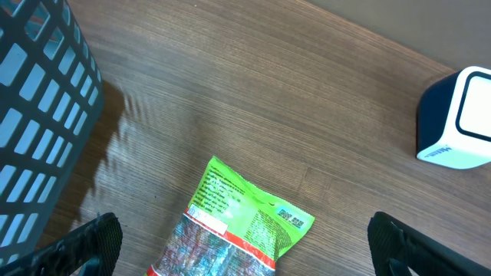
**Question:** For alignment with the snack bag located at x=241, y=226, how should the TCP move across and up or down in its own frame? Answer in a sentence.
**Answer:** It's 0.004 m to the left and 0.132 m down in the gripper's frame.

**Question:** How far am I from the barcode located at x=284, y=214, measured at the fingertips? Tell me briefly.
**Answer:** 0.206 m.

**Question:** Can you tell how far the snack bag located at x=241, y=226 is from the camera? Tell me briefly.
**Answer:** About 0.270 m from the camera.

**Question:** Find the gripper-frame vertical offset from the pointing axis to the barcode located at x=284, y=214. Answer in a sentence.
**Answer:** The gripper's vertical error to the barcode located at x=284, y=214, expressed in its own frame, is 0.134 m down.

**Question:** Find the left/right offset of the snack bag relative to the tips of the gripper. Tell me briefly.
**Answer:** About 0.004 m to the left, I think.

